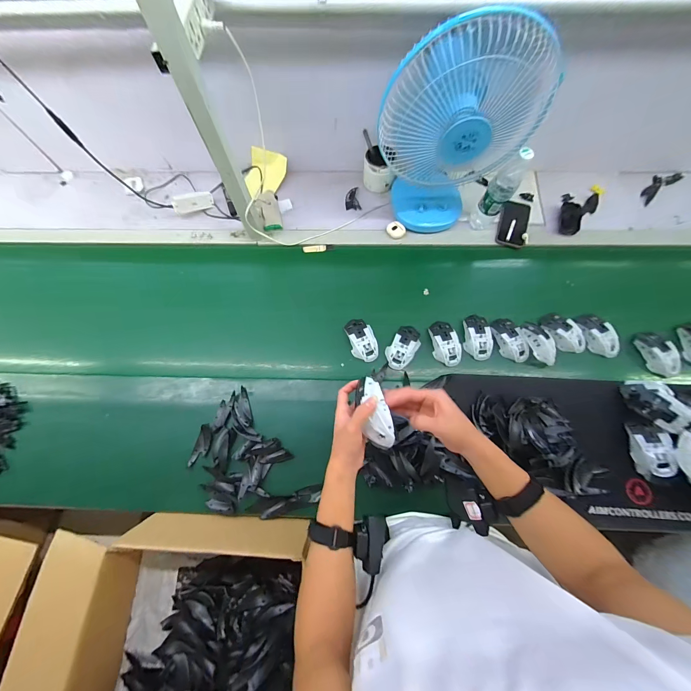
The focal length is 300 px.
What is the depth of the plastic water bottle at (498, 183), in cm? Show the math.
Opposite edges: (529, 147), (473, 228)
Real span ≈ 25.5 cm
Span in the image = √((529 − 473)² + (228 − 147)²) = 98 px
Depth = focal length × real span ÷ span in the image = 300 × 25.5 ÷ 98 = 78.1 cm
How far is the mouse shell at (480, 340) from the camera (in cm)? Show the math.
Opposite edges: (477, 315), (478, 361)
Real span ≈ 11.6 cm
Span in the image = √((478 − 477)² + (361 − 315)²) = 46 px
Depth = focal length × real span ÷ span in the image = 300 × 11.6 ÷ 46 = 75.7 cm
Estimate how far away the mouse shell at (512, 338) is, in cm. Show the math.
Opposite edges: (498, 319), (520, 363)
Real span ≈ 12.5 cm
Span in the image = √((520 − 498)² + (363 − 319)²) = 49 px
Depth = focal length × real span ÷ span in the image = 300 × 12.5 ÷ 49 = 76.5 cm
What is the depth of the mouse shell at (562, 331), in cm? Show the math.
Opposite edges: (550, 314), (579, 353)
Real span ≈ 12.5 cm
Span in the image = √((579 − 550)² + (353 − 314)²) = 49 px
Depth = focal length × real span ÷ span in the image = 300 × 12.5 ÷ 49 = 76.5 cm
